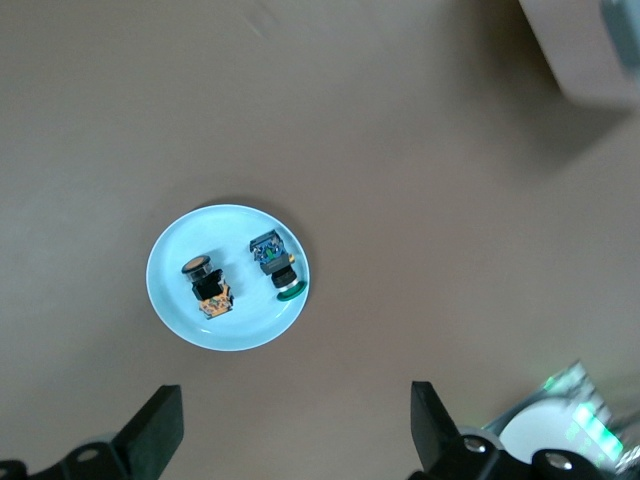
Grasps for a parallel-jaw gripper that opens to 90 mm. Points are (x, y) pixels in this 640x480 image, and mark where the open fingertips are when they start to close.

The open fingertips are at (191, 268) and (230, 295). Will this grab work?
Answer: No

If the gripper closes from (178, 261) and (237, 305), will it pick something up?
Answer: Yes

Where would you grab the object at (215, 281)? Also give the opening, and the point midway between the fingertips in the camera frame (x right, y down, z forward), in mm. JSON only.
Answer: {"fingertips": [[188, 289], [234, 274]], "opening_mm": 56, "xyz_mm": [-132, 45, 457]}

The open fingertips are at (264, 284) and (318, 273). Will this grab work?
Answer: Yes

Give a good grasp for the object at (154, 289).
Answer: [[262, 284], [314, 294]]

